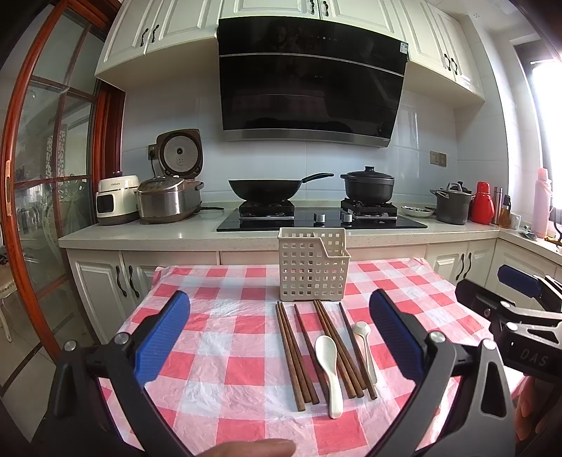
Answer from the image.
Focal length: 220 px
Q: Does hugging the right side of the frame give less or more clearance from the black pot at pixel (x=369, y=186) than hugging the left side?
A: Less.
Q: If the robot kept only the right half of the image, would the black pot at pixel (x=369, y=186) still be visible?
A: Yes.
